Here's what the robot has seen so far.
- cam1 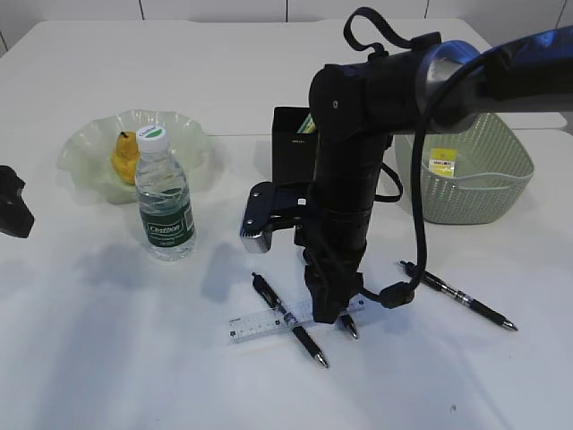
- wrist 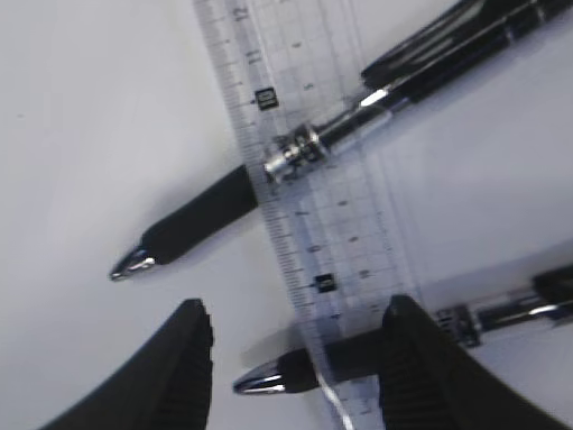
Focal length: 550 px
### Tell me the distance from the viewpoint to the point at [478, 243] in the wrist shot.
14.9 cm

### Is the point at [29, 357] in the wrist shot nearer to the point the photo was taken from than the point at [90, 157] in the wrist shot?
no

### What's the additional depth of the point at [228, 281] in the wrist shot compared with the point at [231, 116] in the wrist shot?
2.2 cm

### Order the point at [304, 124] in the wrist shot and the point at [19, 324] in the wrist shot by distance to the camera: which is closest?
the point at [304, 124] in the wrist shot

